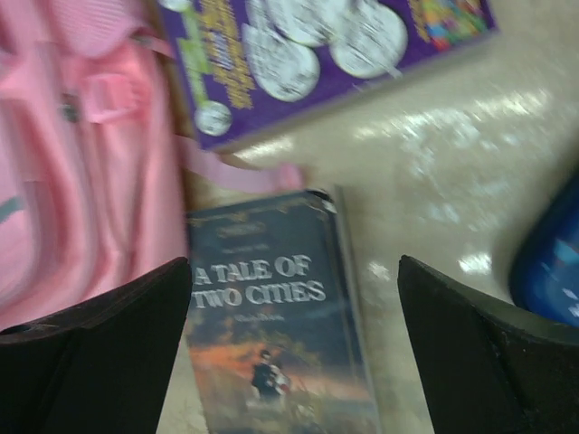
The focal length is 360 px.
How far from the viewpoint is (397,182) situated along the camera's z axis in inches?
9.91

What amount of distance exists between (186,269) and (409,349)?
0.624 feet

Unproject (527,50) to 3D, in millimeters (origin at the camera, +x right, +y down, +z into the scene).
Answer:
(144, -107, 218)

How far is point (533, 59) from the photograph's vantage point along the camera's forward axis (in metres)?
0.218

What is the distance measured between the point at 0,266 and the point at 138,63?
6.75 inches

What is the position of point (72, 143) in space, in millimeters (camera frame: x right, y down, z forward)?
(-160, -57, 252)

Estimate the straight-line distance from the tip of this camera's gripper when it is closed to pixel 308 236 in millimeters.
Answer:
99

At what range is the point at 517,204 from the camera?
0.230m

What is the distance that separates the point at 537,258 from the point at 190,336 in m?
0.264

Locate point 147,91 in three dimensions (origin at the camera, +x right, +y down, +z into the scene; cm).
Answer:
(-10.9, -9.5, 25.7)

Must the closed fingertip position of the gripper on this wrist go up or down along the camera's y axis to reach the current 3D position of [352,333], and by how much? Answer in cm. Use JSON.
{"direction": "down", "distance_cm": 5.8}

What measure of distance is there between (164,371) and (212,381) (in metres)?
0.200

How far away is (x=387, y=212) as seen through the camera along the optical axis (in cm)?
25.6

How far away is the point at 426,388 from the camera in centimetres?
11.7

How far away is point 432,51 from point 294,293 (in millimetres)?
182

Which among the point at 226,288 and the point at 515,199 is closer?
the point at 515,199

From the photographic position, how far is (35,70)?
0.829 ft

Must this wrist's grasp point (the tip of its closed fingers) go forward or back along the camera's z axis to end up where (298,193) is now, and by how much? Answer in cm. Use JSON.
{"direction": "forward", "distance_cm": 9.8}

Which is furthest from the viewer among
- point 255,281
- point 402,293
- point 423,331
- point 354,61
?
point 255,281

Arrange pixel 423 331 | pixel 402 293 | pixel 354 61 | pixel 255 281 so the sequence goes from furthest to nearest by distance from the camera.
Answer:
pixel 255 281
pixel 354 61
pixel 402 293
pixel 423 331

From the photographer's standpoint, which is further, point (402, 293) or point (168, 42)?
point (168, 42)

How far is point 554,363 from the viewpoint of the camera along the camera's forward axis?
5.8cm

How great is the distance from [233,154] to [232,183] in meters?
0.024

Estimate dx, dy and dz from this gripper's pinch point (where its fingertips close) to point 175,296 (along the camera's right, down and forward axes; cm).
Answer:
(-4.2, 0.9, -2.1)

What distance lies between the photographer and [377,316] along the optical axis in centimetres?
26.7

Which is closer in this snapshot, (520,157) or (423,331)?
(423,331)

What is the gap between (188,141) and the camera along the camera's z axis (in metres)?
0.279
